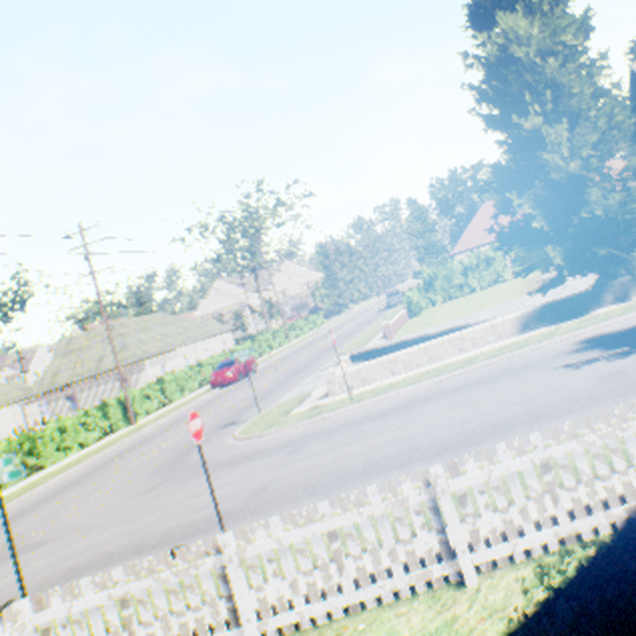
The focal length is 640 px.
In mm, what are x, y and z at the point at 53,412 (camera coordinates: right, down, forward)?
(-23166, 7609, 65823)

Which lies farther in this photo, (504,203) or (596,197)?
(504,203)

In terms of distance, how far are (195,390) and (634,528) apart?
147 feet

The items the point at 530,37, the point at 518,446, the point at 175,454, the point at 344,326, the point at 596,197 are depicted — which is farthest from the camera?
the point at 344,326

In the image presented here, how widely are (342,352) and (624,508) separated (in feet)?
106

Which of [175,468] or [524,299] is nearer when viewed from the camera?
[175,468]

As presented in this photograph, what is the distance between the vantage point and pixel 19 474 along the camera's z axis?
37.7ft

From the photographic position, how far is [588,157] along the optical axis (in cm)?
2034

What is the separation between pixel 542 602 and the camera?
6.54 meters

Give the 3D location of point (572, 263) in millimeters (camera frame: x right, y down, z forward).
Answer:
(8936, -1857, 21447)

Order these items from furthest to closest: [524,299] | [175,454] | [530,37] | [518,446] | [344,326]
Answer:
1. [344,326]
2. [524,299]
3. [175,454]
4. [530,37]
5. [518,446]

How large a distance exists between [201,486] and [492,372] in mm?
8020

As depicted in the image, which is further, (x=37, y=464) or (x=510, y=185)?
(x=37, y=464)

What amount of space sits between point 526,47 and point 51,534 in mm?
19935

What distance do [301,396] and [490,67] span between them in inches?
577

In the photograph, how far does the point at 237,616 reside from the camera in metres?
8.23

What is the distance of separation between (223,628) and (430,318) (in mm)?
35080

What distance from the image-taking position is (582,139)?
2066cm

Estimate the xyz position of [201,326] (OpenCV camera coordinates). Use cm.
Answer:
(-1283, 22, 7928)

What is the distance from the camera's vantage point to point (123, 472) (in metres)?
24.8

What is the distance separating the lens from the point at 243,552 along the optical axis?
8.10 m

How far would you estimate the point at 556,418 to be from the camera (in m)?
11.9

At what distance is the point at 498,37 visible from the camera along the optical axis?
73.2 feet
